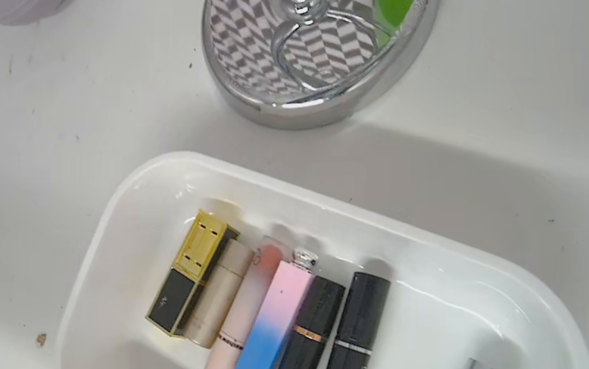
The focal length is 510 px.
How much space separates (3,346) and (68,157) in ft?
0.500

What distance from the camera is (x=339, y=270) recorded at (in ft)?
1.015

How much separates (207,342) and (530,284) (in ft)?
0.550

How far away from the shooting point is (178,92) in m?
0.377

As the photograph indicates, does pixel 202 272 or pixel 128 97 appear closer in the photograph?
pixel 202 272

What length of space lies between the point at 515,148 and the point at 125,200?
216 mm

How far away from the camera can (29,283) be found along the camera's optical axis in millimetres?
361

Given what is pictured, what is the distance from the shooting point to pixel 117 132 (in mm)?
381

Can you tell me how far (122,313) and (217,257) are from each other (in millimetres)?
77

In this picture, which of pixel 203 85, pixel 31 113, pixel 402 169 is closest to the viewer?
pixel 402 169

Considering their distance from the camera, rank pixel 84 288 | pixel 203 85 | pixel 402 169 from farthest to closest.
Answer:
pixel 203 85
pixel 402 169
pixel 84 288

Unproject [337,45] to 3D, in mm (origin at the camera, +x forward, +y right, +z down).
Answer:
(337, 21, -75)

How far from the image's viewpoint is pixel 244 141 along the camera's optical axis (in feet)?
1.156

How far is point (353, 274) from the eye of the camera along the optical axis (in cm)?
29.5

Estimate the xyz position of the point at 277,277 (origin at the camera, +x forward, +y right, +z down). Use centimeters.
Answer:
(29.8, -1.0, 5.1)

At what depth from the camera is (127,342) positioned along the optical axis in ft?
1.064

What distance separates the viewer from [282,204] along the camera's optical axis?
0.284 m

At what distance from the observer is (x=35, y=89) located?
41.3 cm

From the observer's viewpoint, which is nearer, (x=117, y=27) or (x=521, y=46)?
(x=521, y=46)

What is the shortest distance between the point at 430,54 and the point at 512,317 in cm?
15.0

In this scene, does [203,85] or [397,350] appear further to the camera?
[203,85]

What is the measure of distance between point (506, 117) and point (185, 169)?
17.5 centimetres

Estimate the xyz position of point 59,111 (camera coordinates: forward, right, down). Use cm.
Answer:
(40.0, -19.2, -5.8)
